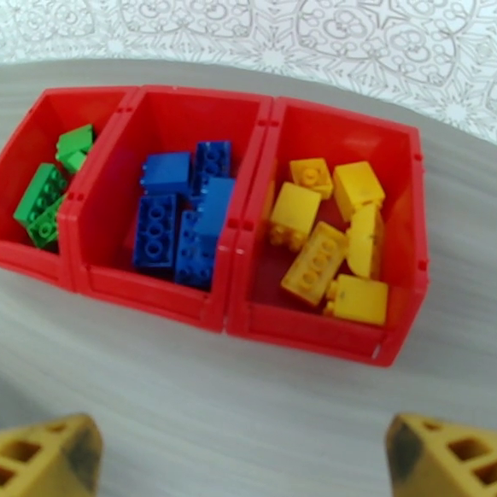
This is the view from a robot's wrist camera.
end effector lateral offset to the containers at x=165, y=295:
58 mm to the left
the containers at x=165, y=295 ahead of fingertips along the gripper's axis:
144 mm
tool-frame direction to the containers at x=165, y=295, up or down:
down
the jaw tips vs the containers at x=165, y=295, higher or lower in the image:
lower
